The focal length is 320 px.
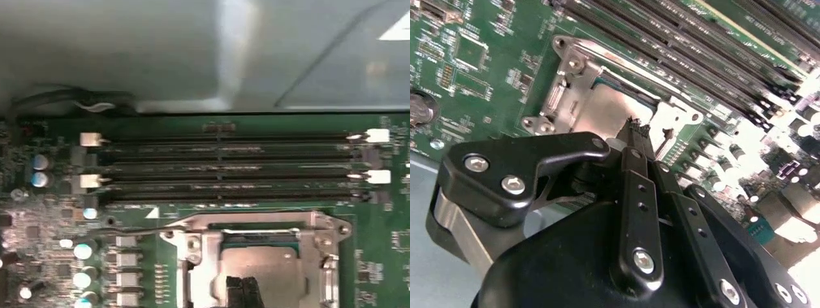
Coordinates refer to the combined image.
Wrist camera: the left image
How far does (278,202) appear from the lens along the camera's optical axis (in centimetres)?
17.1

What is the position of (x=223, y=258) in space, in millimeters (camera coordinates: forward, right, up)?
(165, 10, -54)

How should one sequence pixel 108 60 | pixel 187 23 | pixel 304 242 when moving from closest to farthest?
pixel 187 23, pixel 108 60, pixel 304 242

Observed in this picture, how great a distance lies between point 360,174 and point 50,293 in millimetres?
179

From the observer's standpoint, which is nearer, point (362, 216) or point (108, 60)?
point (108, 60)

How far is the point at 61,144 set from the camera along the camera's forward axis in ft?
0.58

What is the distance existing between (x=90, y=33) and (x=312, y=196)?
13.3 cm

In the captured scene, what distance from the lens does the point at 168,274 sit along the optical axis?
17.3 cm

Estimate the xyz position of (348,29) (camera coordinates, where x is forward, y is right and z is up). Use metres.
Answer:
(0.070, 0.032, 0.028)

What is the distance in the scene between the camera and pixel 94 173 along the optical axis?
6.48 inches

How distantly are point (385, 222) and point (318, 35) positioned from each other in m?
0.14

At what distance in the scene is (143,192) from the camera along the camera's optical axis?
6.86 inches

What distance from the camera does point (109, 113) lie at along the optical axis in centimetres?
17.7

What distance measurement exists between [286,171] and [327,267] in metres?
0.05

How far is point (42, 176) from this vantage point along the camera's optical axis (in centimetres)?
17.0

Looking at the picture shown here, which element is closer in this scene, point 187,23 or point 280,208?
point 187,23

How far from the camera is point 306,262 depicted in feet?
0.54
